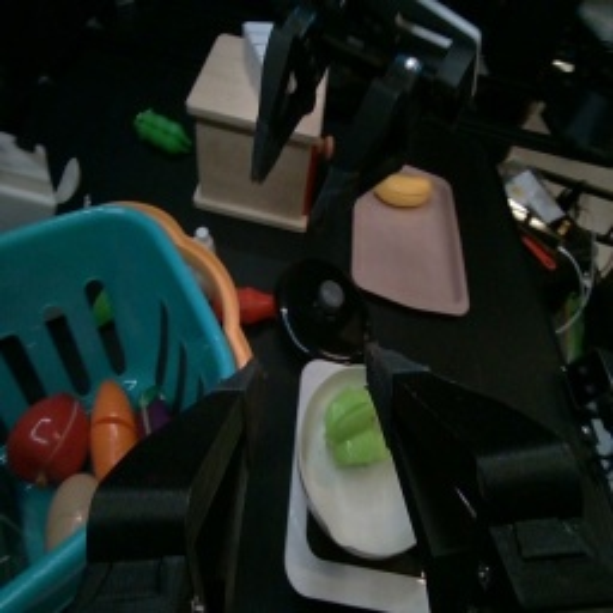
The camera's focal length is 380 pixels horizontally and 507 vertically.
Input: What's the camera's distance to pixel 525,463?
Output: About 7.3 cm
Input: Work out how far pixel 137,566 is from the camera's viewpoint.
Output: About 6.9 cm
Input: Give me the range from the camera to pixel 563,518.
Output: About 7.1 cm
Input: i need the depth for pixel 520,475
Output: About 7.2 cm
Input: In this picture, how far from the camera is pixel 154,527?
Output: About 6.9 cm
